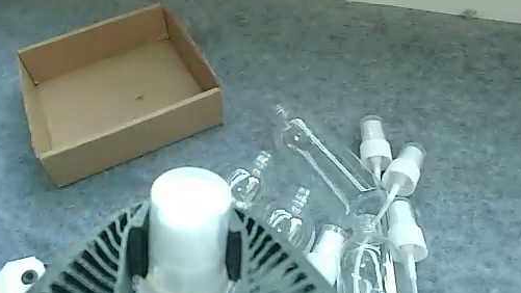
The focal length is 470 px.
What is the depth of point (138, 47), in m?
0.486
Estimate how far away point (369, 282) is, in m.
0.301
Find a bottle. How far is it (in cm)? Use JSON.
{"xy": [244, 182], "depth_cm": 36.3}
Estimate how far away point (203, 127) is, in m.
0.398
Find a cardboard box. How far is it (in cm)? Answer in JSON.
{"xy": [122, 87], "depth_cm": 44.9}
